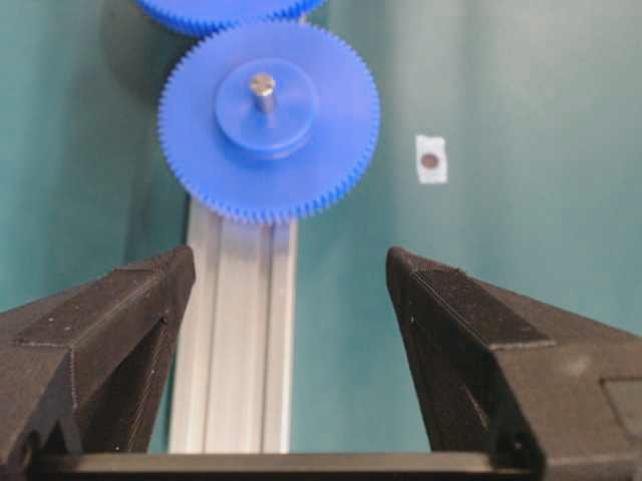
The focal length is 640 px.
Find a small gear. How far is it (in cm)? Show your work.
Location: (268, 112)
Endpoints: (158, 122), (378, 122)
Size in the image = 378 - 158 = 220 px
True size ≈ 12.1 cm
Depth = focal length × true size / size in the image = 640 × 12.1 / 220 = 35.2 cm
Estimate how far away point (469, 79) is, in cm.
41.3
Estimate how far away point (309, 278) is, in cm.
37.4
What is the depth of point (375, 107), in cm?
35.0
